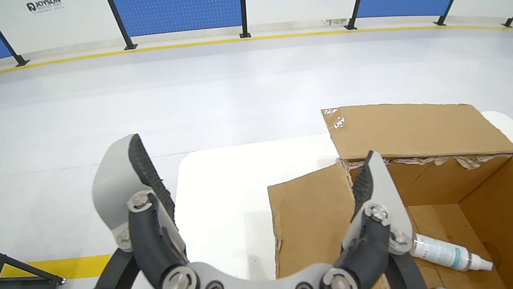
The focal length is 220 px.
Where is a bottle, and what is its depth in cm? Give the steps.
Location: (449, 252)
Edges: (449, 267), (456, 244)
Span in the image = sqrt((456 - 449)^2 + (267 - 244)^2) = 24 px
Actual span ≈ 3.8 cm
Distance = focal length * actual span / span in the image = 220 * 3.8 / 24 = 34.8 cm
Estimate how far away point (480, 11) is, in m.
2.777
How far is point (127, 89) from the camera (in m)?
1.968
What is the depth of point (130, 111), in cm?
175.7
